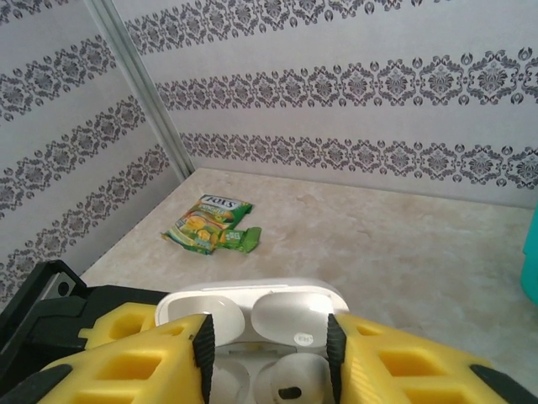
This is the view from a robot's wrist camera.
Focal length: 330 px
My fingers reach the open lid located at (253, 304) once I move 5 mm to the left, 4 mm up and 6 mm forward.
The distance from the fingertips to the earbud located at (291, 380) is 14 mm.
